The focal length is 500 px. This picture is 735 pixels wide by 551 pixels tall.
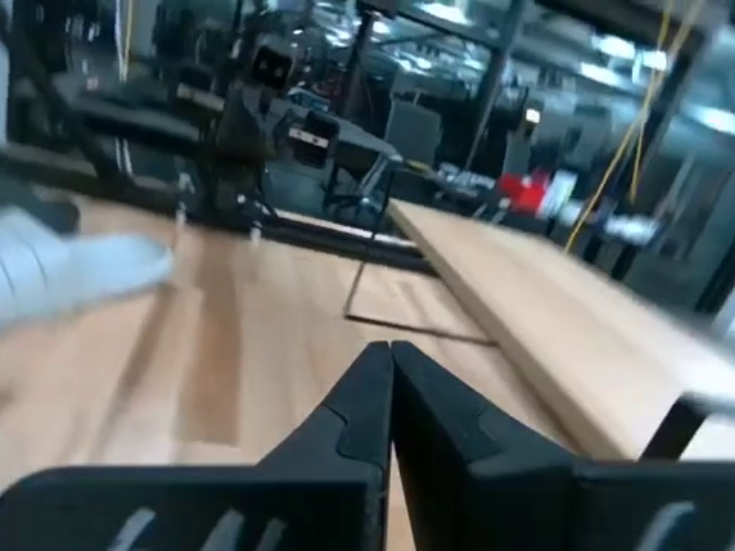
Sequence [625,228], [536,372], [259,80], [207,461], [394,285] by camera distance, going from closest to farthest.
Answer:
1. [536,372]
2. [207,461]
3. [259,80]
4. [394,285]
5. [625,228]

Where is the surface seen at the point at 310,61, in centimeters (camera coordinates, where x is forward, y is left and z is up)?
(56.9, 6.7, 24.6)

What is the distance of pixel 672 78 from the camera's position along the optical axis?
3559 millimetres

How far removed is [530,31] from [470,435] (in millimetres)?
3935

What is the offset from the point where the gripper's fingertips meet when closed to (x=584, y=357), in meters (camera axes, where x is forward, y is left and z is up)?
(0.160, -0.110, -0.025)

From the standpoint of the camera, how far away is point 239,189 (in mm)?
723

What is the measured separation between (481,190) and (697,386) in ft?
8.780

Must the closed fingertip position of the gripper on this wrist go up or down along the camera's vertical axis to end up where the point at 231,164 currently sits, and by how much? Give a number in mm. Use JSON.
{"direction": "up", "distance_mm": 178}

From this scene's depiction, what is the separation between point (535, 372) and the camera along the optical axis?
0.797ft

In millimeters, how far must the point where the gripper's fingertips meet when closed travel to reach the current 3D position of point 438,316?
566

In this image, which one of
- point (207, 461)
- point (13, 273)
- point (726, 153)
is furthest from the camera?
point (726, 153)

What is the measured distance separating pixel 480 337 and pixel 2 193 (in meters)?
0.552

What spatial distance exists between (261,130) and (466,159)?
10.936ft

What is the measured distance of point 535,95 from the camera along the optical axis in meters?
3.574

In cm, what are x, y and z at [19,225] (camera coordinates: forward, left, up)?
(39.2, 28.6, 4.1)

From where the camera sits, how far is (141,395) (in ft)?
1.142

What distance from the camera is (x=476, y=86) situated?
353.4 cm

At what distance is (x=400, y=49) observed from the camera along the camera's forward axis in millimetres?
3423

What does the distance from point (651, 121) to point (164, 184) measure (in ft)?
12.637

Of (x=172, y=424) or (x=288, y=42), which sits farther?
(x=288, y=42)

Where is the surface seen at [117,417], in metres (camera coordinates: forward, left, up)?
(0.322, 0.167, -0.094)

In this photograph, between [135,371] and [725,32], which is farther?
[725,32]

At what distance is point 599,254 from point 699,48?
1.570m

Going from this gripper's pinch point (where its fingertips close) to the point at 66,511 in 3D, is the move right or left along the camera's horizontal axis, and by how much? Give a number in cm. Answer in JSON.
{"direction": "left", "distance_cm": 2.8}

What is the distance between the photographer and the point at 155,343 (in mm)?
412

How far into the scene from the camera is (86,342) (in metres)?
0.382

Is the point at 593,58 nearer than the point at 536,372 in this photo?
No
